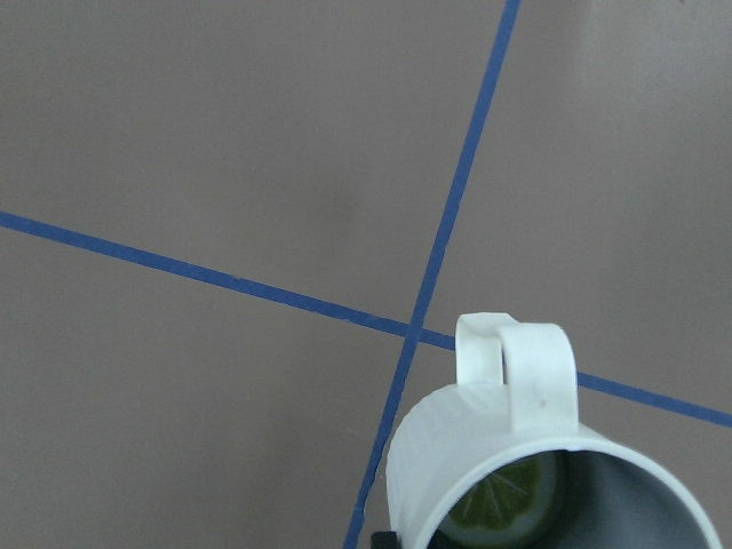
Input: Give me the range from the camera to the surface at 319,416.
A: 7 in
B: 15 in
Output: B
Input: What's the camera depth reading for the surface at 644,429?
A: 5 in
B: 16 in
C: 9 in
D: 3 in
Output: B
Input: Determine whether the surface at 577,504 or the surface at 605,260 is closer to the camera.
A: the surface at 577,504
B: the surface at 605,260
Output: A
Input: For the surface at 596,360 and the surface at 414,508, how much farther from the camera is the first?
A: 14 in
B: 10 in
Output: B
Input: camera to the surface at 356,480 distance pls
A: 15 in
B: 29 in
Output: A
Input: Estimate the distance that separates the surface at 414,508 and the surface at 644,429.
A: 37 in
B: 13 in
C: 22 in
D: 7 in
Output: B
